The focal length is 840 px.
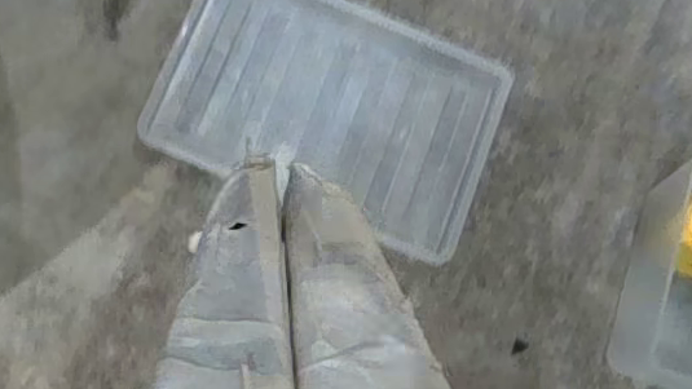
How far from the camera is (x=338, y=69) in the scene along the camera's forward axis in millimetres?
716

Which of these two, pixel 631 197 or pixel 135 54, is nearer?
pixel 135 54

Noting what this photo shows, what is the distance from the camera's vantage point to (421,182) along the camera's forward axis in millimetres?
707

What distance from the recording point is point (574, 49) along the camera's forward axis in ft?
2.551

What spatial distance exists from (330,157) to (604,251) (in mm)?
239

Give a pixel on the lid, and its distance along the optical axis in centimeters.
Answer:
(326, 97), 70.7 centimeters

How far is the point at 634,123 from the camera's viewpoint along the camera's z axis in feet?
2.531

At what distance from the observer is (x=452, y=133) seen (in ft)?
2.379

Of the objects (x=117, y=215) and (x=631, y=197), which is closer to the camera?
(x=117, y=215)

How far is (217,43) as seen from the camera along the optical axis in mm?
696

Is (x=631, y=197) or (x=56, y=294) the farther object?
(x=631, y=197)

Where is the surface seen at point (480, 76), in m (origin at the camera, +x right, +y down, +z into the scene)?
(0.109, -0.099, 0.744)

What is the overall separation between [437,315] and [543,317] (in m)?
0.088

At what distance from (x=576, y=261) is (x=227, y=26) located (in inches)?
13.61

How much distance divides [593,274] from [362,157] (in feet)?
0.689

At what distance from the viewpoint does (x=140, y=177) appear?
2.135 feet

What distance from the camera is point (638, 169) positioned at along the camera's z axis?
760 mm

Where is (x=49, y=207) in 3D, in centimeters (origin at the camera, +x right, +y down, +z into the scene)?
(-23.1, 1.0, 62.6)
